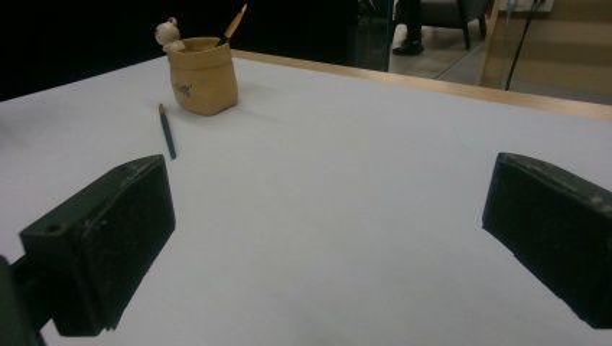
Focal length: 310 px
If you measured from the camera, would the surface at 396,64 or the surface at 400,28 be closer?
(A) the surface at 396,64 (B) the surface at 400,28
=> A
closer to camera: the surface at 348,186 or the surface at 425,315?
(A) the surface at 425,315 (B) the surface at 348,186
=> A
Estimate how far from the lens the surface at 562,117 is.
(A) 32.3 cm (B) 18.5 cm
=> A
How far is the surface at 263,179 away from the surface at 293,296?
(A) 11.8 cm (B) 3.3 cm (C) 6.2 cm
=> A
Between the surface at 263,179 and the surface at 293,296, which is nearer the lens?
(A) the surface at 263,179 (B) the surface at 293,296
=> B
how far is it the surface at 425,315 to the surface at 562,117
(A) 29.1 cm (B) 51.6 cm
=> A
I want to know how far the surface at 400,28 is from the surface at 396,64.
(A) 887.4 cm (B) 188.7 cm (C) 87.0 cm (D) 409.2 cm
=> C
